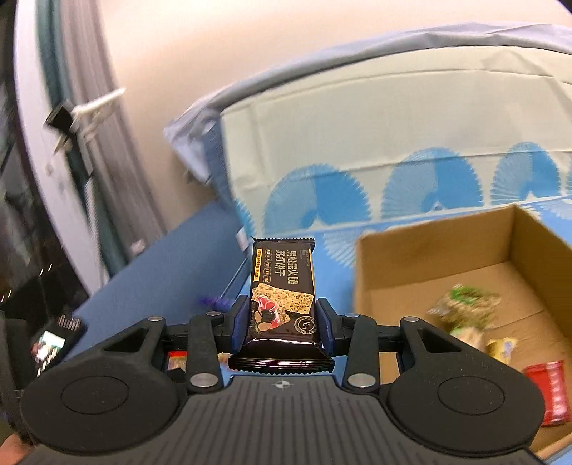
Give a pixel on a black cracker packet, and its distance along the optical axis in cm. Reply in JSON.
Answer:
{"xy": [284, 286], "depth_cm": 13.9}

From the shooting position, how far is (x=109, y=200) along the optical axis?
28.50 inches

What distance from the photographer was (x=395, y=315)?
13.95 inches

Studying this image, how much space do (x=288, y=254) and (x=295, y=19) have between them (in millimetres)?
817

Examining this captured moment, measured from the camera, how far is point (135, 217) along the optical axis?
2.927 ft

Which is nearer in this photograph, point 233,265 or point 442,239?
point 442,239

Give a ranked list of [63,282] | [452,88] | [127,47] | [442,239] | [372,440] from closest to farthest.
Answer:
[372,440] < [442,239] < [452,88] < [127,47] < [63,282]

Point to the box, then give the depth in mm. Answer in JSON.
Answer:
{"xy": [465, 265], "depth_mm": 361}

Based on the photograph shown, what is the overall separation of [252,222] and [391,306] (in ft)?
1.409

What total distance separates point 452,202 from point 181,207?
0.938 meters

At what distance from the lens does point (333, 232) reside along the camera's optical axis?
2.135 feet

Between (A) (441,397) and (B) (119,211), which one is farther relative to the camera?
(B) (119,211)

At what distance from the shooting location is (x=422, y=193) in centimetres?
56.8

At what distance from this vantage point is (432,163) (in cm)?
54.2

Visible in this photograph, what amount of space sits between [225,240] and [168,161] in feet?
1.803

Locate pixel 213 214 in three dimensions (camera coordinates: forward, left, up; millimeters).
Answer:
(672, 182, 68)

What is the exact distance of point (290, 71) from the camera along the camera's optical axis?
58.1cm

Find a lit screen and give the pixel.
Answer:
[48, 347]

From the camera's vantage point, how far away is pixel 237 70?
0.722 metres

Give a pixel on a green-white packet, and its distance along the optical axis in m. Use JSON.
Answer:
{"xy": [465, 304], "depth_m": 0.262}

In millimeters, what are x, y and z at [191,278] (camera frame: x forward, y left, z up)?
(463, 169, -69)
